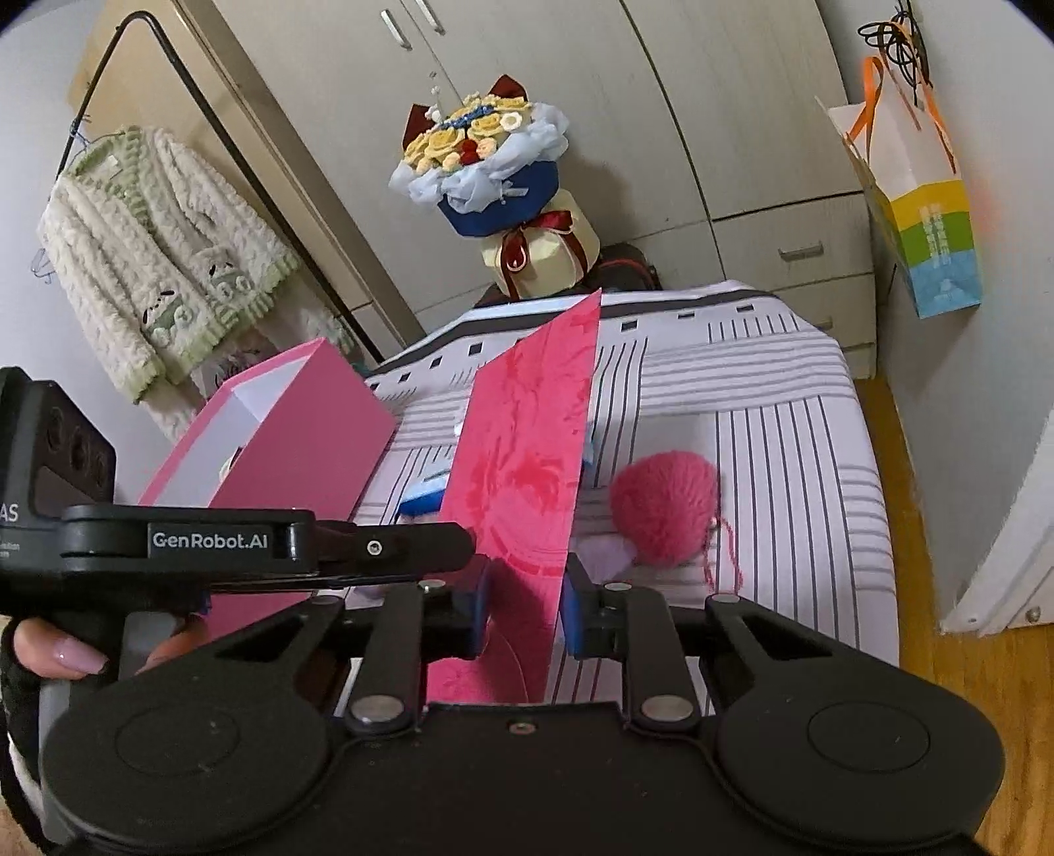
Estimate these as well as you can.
### In a selfie-style mirrored version of this photo, is the pink box @ 313,432 on the left side?
Options: no | yes
no

### In a selfie-style mirrored version of this photo, is the pink box @ 313,432 on the left side?
Options: no | yes
no

